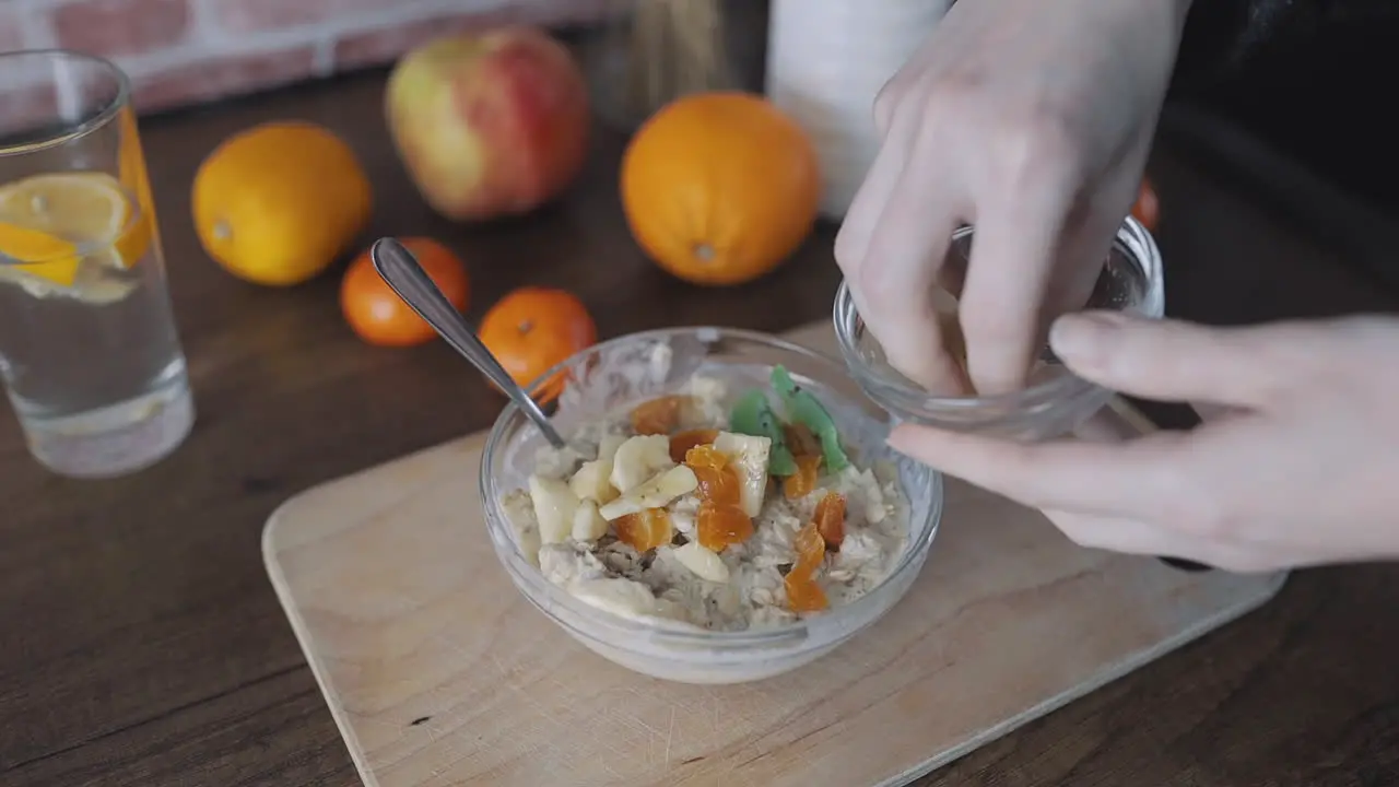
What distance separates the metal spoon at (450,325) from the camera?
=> Estimated at 69 centimetres.
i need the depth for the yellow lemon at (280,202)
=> The yellow lemon at (280,202) sits about 77 centimetres away.
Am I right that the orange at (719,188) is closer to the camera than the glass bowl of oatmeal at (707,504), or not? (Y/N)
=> N
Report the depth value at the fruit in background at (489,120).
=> Around 80 centimetres.
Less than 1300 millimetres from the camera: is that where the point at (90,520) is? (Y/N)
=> Y
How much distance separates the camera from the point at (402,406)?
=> 75 centimetres.
